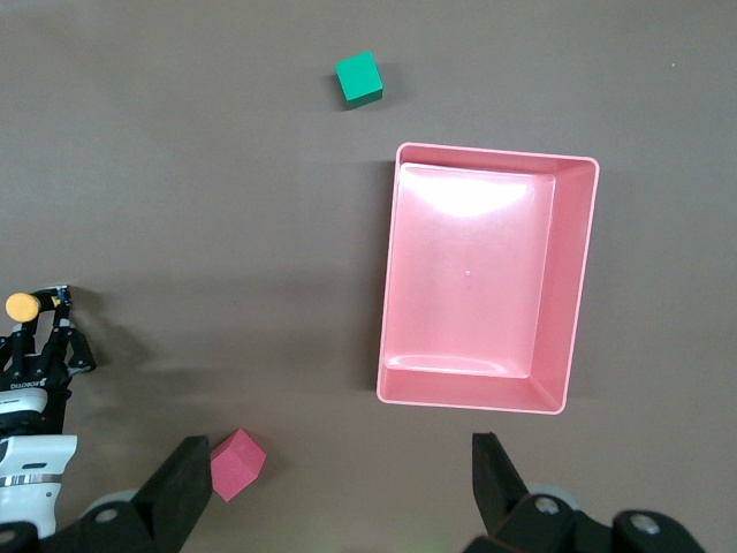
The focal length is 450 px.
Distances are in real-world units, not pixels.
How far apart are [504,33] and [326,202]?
1.092 ft

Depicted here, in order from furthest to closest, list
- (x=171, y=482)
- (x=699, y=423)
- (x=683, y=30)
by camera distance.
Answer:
(x=699, y=423)
(x=683, y=30)
(x=171, y=482)

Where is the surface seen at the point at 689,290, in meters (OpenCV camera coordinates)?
(0.465, 0.018, 0.646)

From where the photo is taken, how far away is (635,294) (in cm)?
64.8

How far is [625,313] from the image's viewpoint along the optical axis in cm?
65.2

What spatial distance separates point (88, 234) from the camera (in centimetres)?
64.3

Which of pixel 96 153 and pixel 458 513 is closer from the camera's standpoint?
pixel 96 153

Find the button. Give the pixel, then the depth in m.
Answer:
[22, 305], 0.565 m

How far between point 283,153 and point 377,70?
169mm

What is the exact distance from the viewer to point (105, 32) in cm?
60.3

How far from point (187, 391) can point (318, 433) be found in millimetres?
211

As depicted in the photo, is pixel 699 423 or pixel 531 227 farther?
pixel 699 423

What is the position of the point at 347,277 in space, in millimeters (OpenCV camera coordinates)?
(-35, -2, 649)

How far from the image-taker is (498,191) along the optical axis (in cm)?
62.8

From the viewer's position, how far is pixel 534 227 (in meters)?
0.634

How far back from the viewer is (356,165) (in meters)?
0.626

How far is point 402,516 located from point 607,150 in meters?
0.630

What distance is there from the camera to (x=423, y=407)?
2.220 ft
